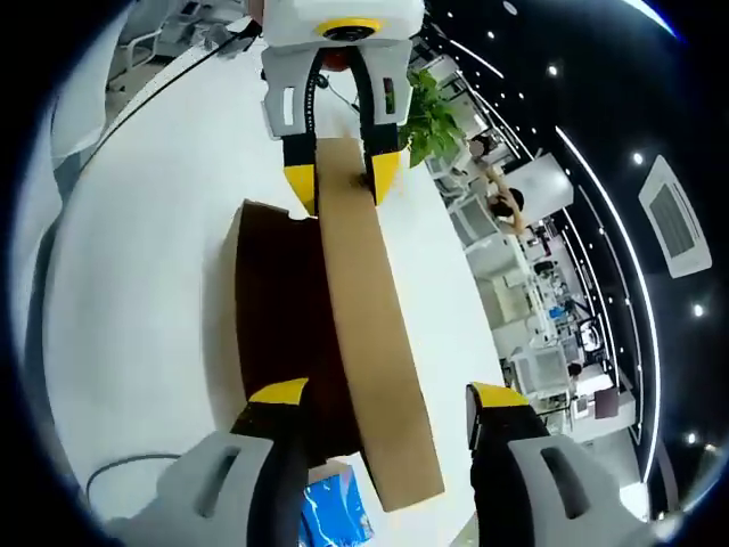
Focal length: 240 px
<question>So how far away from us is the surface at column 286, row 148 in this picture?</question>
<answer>around 135 mm</answer>
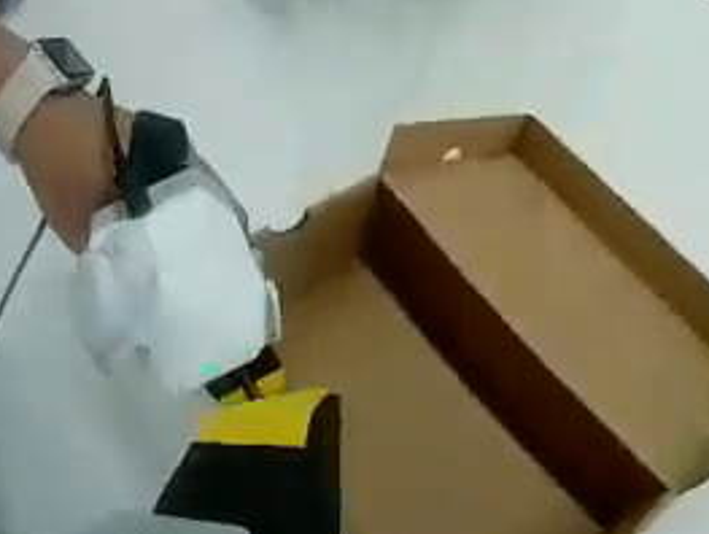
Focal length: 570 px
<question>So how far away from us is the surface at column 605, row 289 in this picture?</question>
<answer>around 401 mm</answer>
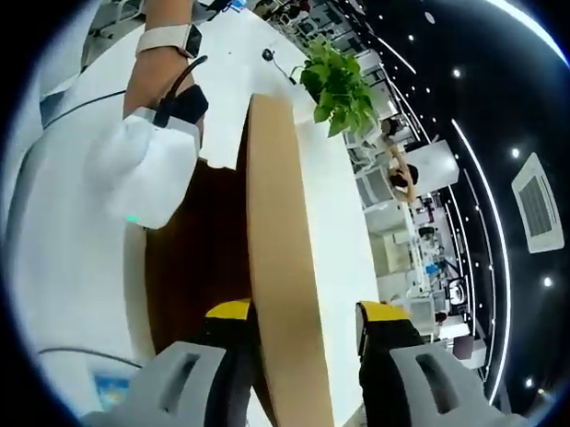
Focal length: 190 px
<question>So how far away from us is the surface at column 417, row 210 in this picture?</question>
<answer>around 4529 mm</answer>
